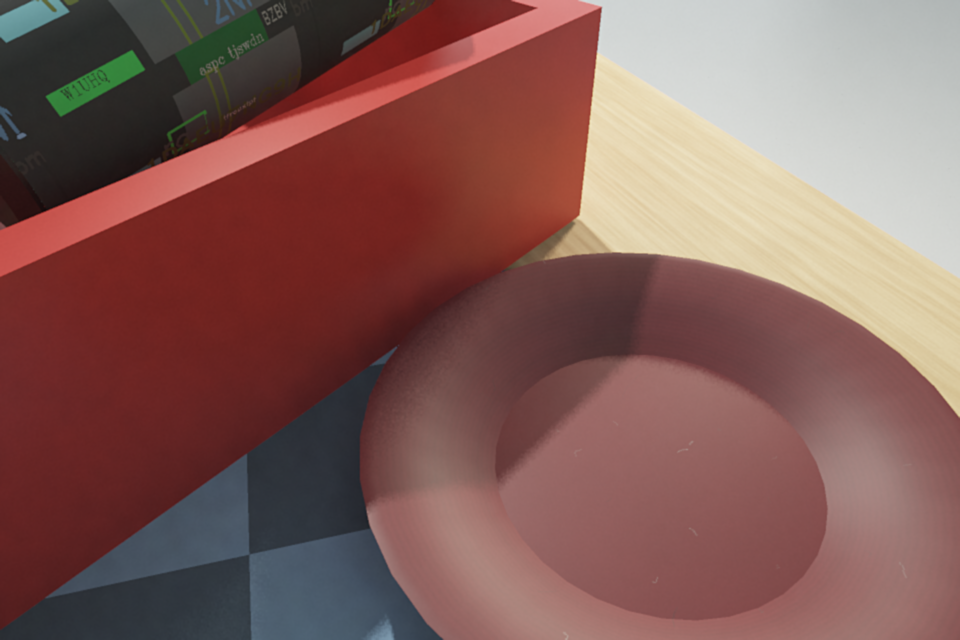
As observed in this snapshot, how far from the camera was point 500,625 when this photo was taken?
141 mm

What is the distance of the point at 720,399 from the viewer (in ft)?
0.656

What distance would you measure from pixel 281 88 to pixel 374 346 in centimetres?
7.3

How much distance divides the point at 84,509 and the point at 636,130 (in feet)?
0.862

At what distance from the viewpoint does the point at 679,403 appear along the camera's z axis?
199 mm

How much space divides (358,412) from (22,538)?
0.081 metres

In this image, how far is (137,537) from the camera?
0.172m

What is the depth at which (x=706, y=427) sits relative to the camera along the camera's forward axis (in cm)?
19.2

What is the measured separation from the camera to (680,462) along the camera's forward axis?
184mm

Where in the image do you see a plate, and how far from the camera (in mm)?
[661,462], 184 mm

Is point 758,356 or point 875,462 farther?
point 758,356

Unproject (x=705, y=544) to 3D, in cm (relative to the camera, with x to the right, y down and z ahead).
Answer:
(5.0, 5.0, 16.6)

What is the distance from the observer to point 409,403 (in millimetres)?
184

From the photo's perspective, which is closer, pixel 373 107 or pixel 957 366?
pixel 373 107

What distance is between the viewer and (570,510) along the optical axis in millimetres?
173

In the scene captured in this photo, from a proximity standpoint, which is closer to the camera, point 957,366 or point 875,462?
point 875,462

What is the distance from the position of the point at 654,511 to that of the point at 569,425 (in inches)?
1.24

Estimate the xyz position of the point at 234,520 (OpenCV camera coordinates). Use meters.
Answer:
(-0.058, 0.047, 0.175)
